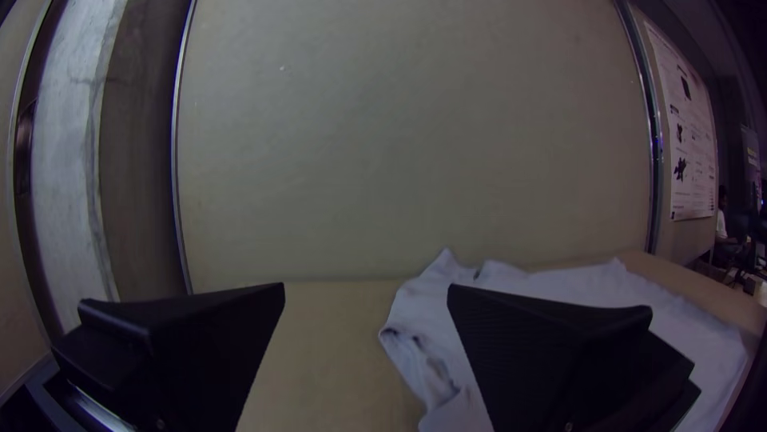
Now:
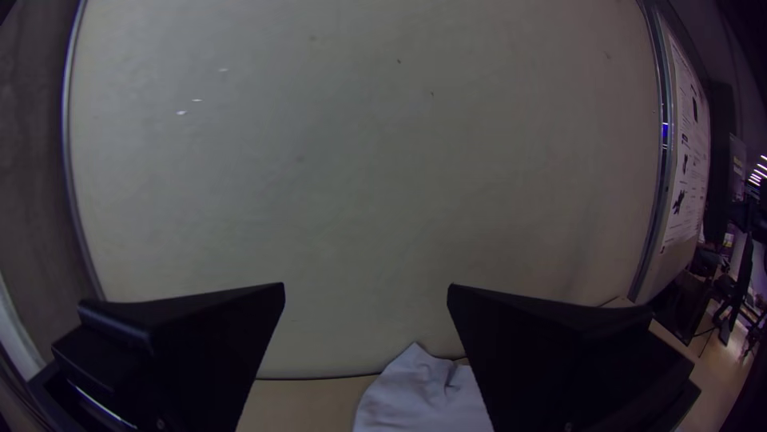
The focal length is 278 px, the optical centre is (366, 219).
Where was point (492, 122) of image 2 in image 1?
[487, 69]
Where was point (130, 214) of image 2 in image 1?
[227, 119]
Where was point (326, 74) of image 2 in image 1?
[377, 38]
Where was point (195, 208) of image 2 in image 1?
[284, 112]
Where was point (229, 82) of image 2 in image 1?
[316, 38]
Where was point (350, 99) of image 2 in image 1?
[392, 52]
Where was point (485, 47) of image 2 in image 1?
[477, 25]
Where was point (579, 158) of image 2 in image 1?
[563, 101]
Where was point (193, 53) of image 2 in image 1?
[291, 21]
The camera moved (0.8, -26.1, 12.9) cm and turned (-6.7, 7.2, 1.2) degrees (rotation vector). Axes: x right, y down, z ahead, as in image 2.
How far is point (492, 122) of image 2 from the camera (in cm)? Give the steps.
Match in image 1: (487, 69)
Lens distortion: too large to triangulate
Estimated depth ≈ 38.5 cm
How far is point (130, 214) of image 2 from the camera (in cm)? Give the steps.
Match in image 1: (227, 119)
Lens distortion: too large to triangulate
Estimated depth ≈ 32.3 cm
